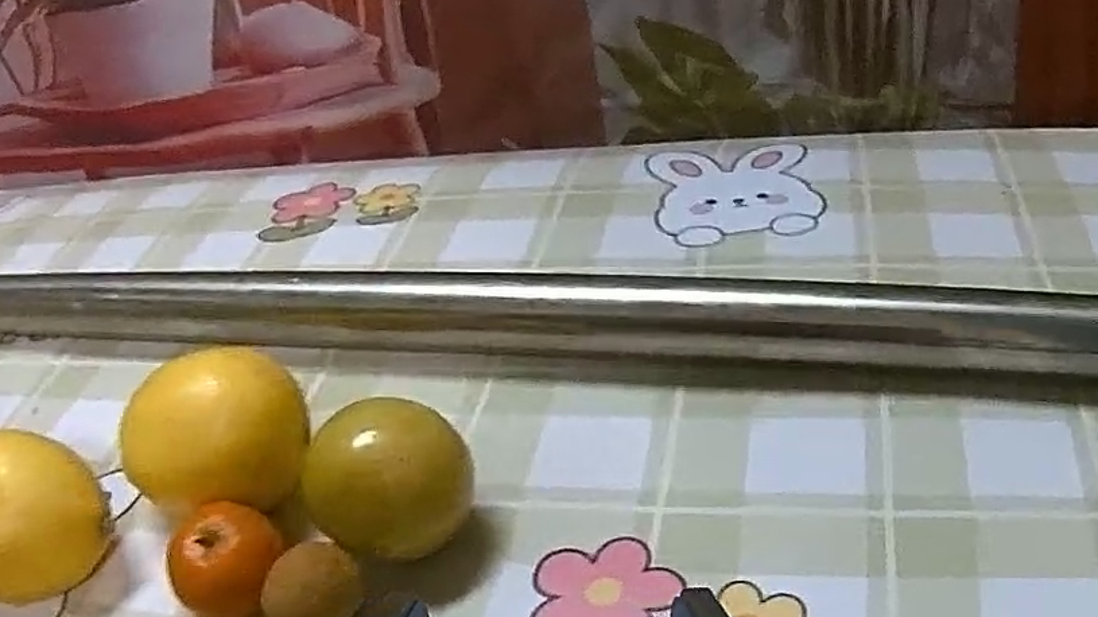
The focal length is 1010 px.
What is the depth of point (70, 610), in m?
0.303
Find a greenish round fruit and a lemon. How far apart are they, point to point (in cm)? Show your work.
Greenish round fruit: pixel (390, 474), depth ≈ 27.9 cm
Lemon: pixel (19, 515), depth ≈ 28.0 cm
Offset across the image ≈ 12.1 cm
Depth offset = 28.0 - 27.9 = 0.1 cm
Straight-line distance = √(offset across the image² + depth offset²) = √(12.1² + 0.1²) = 12.1 cm
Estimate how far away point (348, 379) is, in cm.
37.4
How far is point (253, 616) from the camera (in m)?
0.290
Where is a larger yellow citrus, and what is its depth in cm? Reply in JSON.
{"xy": [214, 427], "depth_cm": 30.0}
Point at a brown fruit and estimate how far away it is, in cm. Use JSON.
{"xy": [315, 589], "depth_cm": 27.1}
